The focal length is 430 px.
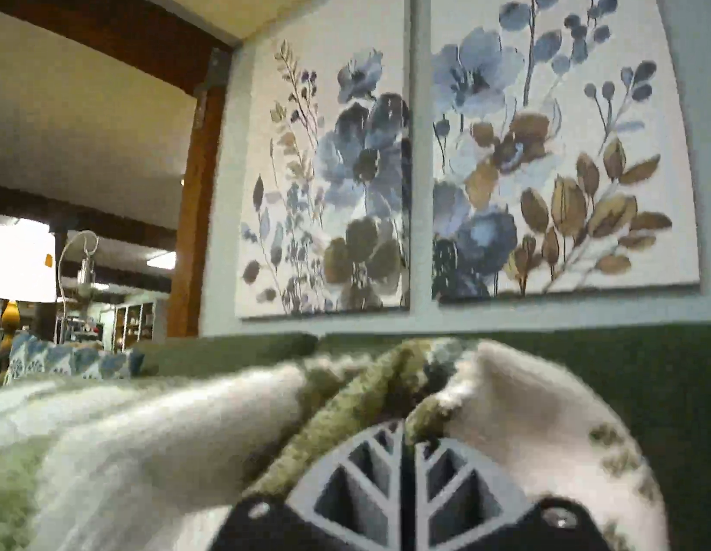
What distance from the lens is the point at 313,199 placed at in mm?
1465

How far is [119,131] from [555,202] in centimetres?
309.5

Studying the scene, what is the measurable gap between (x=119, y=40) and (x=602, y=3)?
1912mm

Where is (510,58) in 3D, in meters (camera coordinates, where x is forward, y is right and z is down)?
(1.042, 0.389, -0.567)

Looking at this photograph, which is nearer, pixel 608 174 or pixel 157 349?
pixel 608 174

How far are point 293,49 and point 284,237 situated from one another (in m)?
0.781

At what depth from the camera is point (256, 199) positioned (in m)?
1.693

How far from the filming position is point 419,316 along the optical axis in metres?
1.128

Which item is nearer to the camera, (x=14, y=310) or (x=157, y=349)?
(x=157, y=349)

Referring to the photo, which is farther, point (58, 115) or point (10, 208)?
point (10, 208)

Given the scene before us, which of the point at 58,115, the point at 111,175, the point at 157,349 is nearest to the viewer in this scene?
the point at 157,349

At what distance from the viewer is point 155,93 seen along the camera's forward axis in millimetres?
2553

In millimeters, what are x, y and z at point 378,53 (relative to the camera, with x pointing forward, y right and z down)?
(1371, 67, -724)

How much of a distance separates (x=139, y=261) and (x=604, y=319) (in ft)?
21.399

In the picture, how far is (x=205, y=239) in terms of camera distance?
1.987 meters

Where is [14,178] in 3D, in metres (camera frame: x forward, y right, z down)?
(3.739, -3.197, -0.929)

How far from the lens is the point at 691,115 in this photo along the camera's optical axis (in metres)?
0.757

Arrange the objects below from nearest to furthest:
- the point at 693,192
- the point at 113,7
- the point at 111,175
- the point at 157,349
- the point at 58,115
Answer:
the point at 693,192 < the point at 157,349 < the point at 113,7 < the point at 58,115 < the point at 111,175

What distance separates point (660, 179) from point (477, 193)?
16.53 inches

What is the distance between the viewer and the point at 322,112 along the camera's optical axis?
1508 millimetres

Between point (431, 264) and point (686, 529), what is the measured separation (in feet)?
2.799

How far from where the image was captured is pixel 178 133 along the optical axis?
3.007 metres

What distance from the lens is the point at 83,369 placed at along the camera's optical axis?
1.124 m
